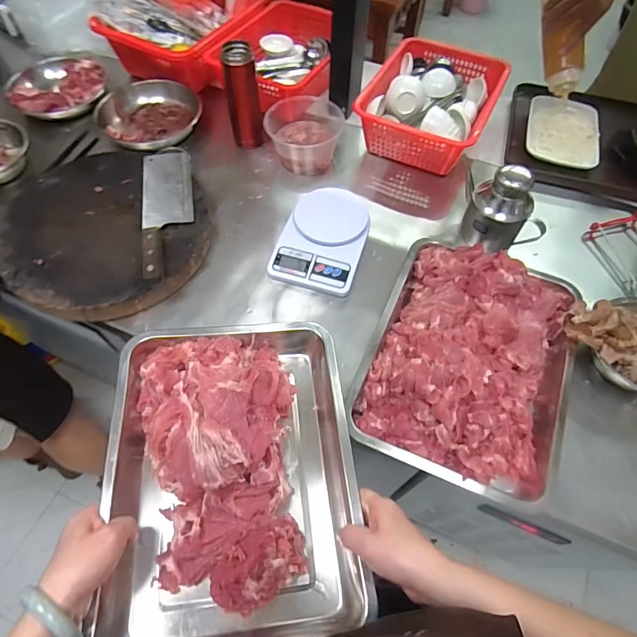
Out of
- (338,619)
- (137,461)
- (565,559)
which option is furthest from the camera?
(565,559)

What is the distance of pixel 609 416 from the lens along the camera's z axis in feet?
1.908

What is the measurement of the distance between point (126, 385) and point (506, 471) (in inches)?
18.23

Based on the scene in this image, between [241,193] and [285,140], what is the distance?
12.8 centimetres

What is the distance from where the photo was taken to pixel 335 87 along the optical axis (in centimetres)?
80.7

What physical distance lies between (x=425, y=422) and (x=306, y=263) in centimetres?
30.3

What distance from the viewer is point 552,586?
43.42 inches

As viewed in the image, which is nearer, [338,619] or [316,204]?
[338,619]

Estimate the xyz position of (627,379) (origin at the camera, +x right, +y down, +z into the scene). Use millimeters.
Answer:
(407, 81, 556)

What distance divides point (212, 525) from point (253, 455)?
79 mm

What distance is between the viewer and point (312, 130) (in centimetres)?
78.7

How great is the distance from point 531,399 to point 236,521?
41.2cm

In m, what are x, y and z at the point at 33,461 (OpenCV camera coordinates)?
(-0.738, 0.372, 1.094)

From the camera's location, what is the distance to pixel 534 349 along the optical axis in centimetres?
59.2

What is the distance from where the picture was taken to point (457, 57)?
2.722ft

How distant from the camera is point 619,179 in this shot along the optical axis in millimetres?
785

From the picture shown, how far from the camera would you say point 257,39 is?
2.907 ft

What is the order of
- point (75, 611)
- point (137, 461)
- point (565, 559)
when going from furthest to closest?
point (565, 559) → point (137, 461) → point (75, 611)

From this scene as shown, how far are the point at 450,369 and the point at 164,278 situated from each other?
1.371 ft

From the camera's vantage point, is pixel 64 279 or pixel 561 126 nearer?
pixel 64 279

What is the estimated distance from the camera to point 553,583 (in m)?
1.100

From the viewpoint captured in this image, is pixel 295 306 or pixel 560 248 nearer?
pixel 295 306

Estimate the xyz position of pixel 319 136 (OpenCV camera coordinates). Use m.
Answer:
(0.002, -0.340, 0.788)
